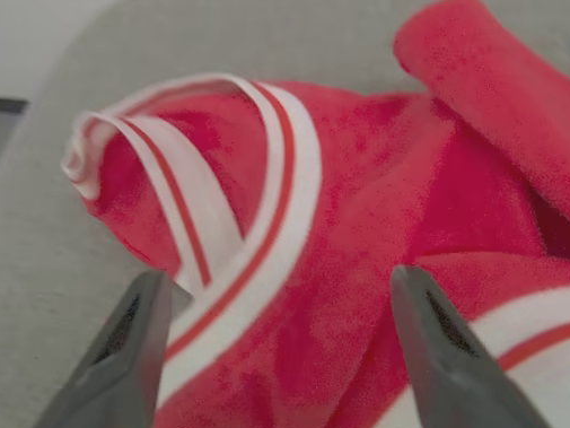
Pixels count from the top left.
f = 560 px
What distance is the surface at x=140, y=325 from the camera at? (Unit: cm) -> ~9 cm
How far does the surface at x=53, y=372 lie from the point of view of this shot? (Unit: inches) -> ~9 in
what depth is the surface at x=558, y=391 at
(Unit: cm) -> ~12 cm
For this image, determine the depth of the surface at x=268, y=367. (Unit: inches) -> ~6 in
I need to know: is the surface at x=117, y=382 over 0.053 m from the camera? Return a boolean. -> true
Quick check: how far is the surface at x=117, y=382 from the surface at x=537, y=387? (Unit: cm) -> ~9 cm
